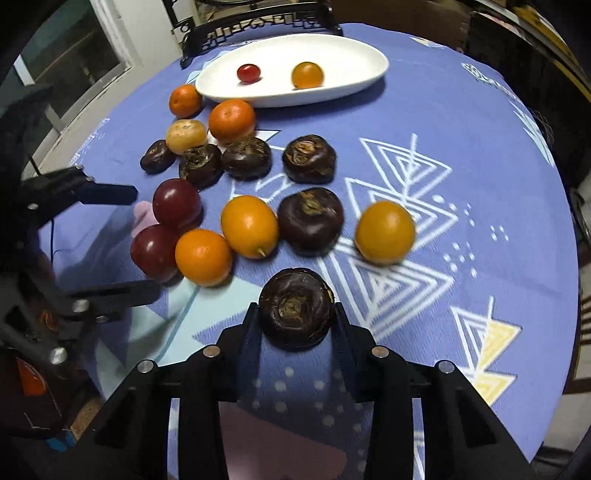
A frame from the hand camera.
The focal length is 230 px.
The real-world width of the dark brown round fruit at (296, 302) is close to 3.8 centimeters.
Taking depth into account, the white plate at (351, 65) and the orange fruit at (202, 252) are 31.3 centimeters apart.
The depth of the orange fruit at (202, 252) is 12.2 centimeters.
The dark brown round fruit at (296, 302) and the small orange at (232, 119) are 16.4 centimeters apart.
